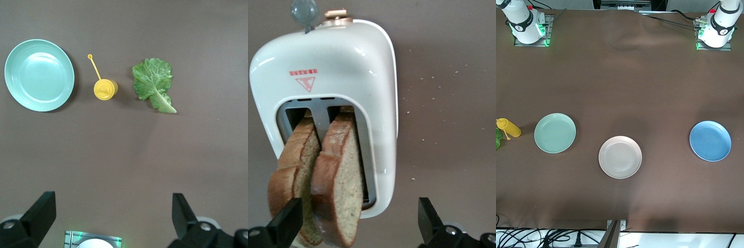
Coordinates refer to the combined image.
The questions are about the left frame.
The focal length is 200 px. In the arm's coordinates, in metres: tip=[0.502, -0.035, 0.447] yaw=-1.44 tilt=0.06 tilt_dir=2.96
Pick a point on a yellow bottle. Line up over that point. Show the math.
Yellow bottle: at (105, 88)
Where the gripper would land: (126, 119)
Error right in the image ≈ -0.040 m
Error up in the image ≈ 0.093 m
Image right, in the arm's axes = (cos(yaw), sin(yaw)) = (cos(-1.44), sin(-1.44)) = (0.130, -0.991)
Image up, in the arm's axes = (-sin(yaw), cos(yaw)) = (0.991, 0.130)
Move = error right × image right + error up × image up = -0.040 × (0.130, -0.991) + 0.093 × (0.991, 0.130) = (0.087, 0.052) m
Goal = tip + move = (0.502, -0.035) + (0.087, 0.052) = (0.589, 0.017) m
Distance to move = √(0.087² + 0.052²) = 0.101 m
Already lined up (within 0.02 m)? 0.101 ≥ 0.02, so no
